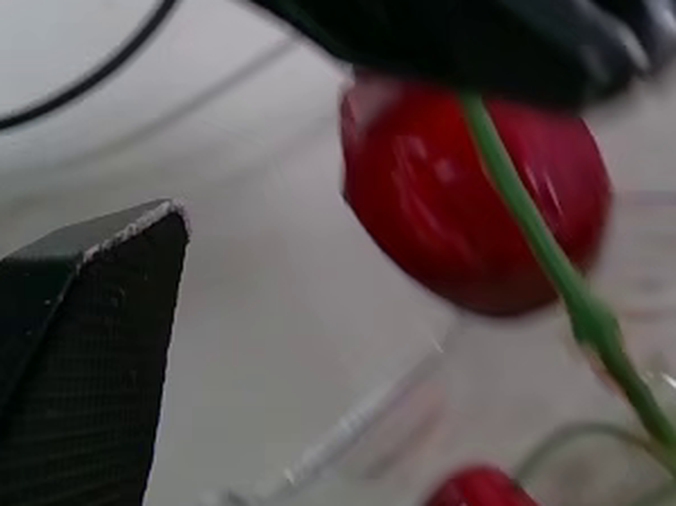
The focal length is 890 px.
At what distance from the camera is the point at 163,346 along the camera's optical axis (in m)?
0.10

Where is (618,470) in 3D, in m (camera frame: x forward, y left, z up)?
(0.206, -0.065, -0.050)

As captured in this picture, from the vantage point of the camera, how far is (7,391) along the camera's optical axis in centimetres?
6.4

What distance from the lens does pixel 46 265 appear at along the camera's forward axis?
0.08m

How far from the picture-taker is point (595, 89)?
62 millimetres

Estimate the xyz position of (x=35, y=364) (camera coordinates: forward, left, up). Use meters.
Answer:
(0.066, 0.021, -0.008)

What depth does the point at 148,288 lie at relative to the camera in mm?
91

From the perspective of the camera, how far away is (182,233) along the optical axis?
10.1cm

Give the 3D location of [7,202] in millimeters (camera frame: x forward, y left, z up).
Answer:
(308, 110, 18)

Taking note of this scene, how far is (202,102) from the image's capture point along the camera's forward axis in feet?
0.98

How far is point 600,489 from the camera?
0.21 metres

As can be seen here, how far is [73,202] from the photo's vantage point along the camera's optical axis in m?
0.30
